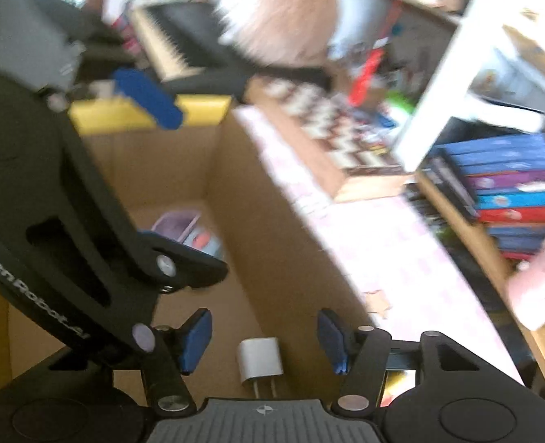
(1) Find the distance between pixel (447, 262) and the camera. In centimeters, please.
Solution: I'd say 38.6 centimeters.
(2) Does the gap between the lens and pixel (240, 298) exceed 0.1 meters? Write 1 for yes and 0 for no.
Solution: 1
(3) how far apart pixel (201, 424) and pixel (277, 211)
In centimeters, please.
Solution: Roughly 14.9 centimeters.
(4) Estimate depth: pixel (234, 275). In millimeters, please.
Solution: Depth: 257 millimeters.
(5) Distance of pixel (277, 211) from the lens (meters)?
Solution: About 0.188 meters.
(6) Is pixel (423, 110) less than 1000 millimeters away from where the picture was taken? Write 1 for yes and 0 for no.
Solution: 1
